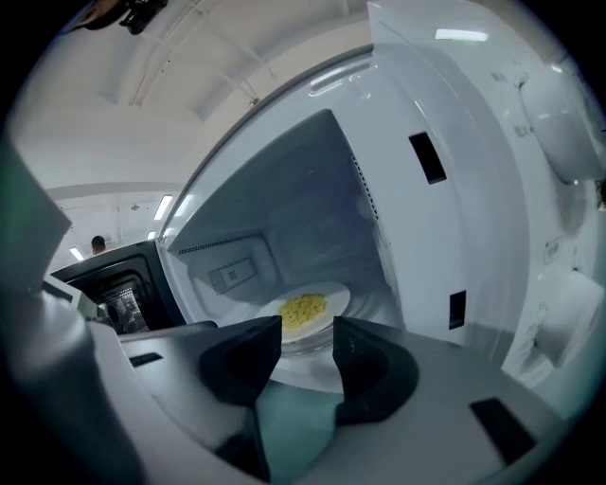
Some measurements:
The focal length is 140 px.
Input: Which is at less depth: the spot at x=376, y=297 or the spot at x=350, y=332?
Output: The spot at x=350, y=332.
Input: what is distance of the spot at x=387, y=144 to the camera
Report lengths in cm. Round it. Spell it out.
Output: Five centimetres.
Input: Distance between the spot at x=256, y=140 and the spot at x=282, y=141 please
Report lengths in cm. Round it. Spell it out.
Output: Two centimetres.
